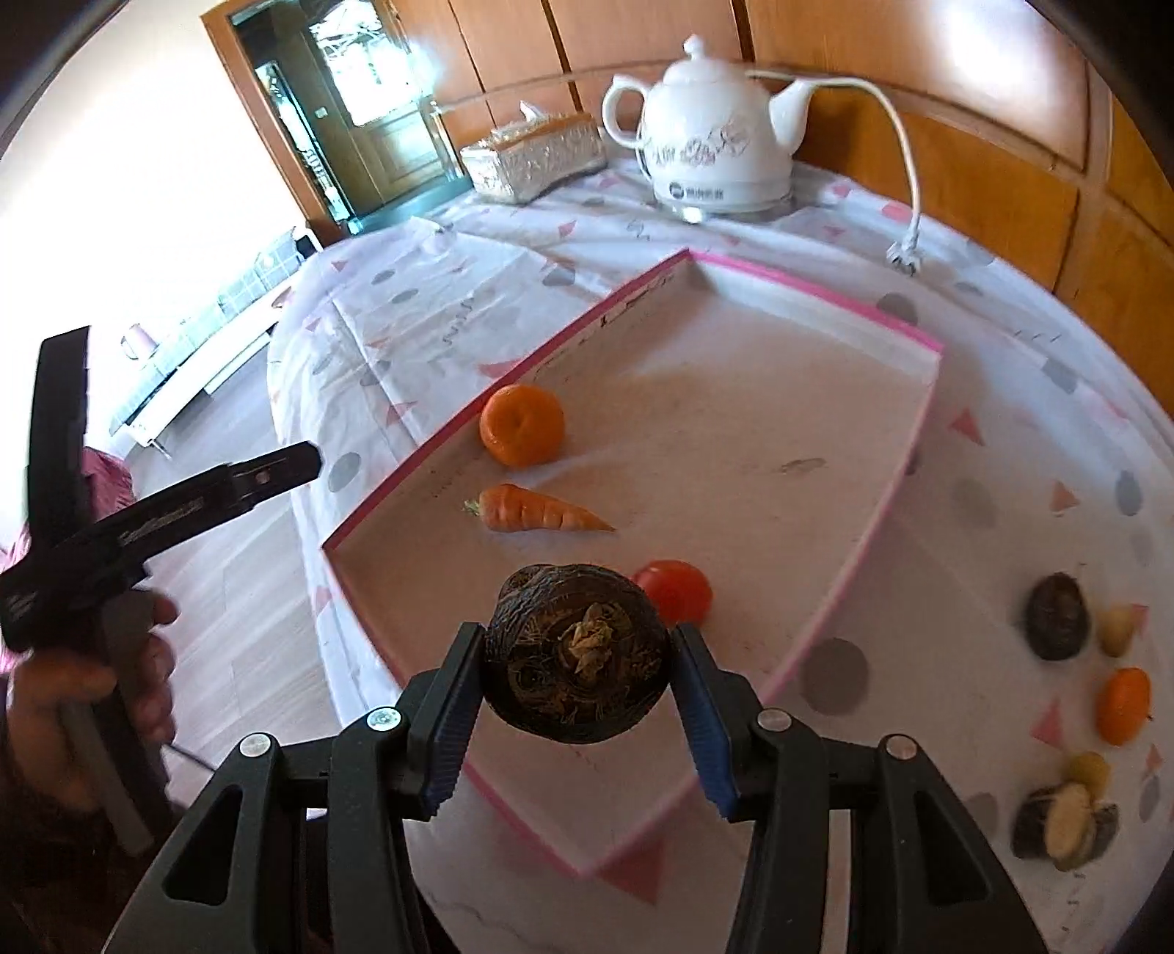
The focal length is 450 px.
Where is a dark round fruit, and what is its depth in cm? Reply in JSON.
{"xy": [577, 643], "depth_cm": 9.9}
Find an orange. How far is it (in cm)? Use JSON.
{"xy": [523, 428], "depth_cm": 20.5}
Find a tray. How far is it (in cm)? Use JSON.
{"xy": [748, 409], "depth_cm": 21.7}
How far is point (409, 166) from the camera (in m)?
3.067
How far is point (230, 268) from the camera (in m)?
1.617
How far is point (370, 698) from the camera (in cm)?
19.3
